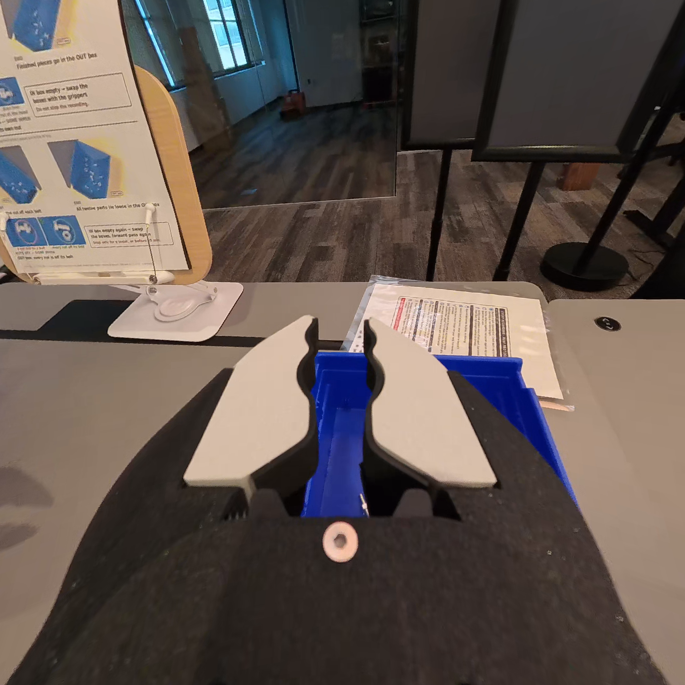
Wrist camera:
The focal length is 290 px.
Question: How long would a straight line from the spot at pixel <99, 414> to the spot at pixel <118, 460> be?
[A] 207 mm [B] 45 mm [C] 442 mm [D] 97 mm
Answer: D

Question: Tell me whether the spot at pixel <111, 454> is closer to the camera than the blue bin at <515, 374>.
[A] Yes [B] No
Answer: B

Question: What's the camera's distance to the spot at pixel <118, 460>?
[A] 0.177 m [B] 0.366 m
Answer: B

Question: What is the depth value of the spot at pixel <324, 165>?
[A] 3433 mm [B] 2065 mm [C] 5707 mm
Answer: A

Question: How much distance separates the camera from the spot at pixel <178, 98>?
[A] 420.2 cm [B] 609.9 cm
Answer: A

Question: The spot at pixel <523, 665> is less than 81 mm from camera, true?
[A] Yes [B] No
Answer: A

